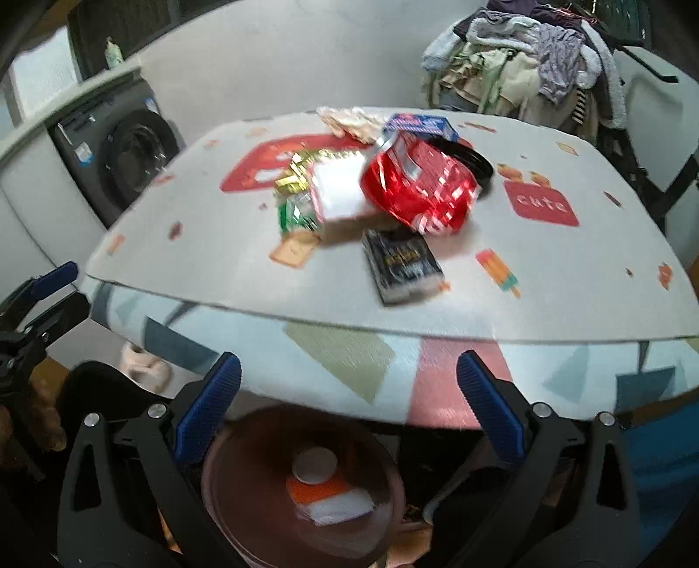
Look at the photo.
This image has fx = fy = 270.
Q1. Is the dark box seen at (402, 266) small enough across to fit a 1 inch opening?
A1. No

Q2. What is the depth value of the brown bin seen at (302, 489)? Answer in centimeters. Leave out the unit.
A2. 40.3

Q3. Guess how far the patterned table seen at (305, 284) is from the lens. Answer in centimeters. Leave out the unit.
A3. 22.6

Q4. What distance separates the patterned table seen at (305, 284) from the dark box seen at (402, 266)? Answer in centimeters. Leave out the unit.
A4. 8.3

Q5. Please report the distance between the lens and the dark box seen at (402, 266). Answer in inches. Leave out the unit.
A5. 7.9

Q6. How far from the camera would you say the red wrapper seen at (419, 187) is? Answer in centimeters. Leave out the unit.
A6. 21.7

